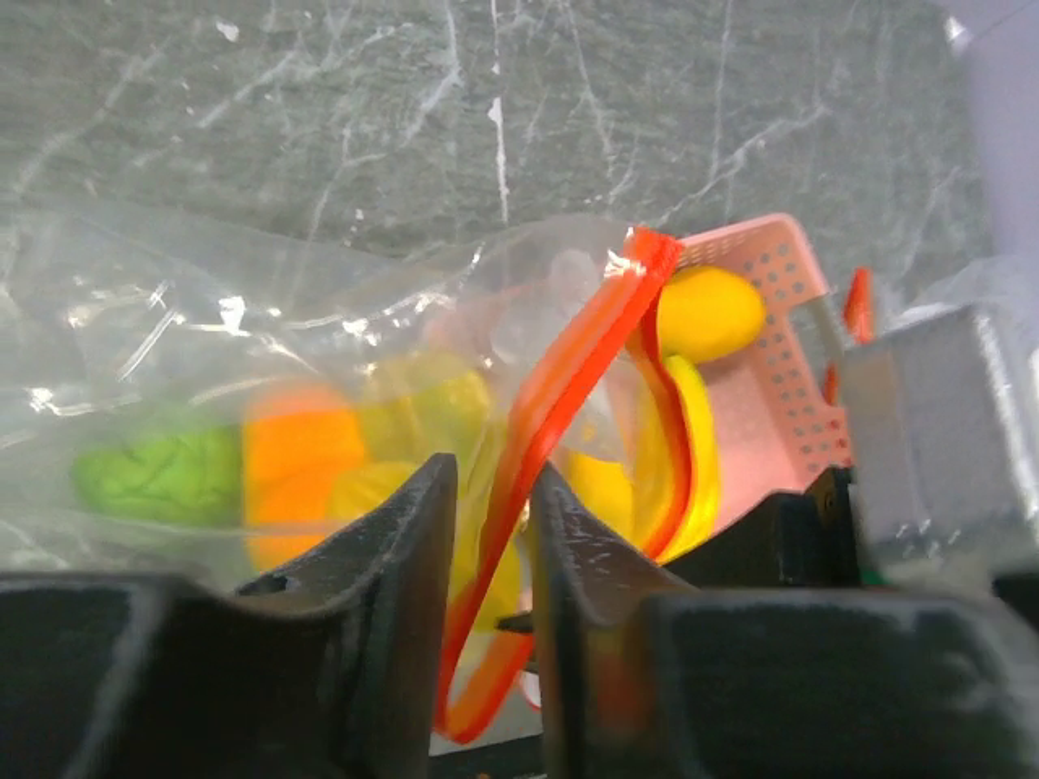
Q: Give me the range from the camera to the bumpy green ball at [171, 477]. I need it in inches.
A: 12
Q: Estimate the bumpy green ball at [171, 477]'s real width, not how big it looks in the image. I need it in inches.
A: 2
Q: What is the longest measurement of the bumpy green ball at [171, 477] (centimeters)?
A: 8
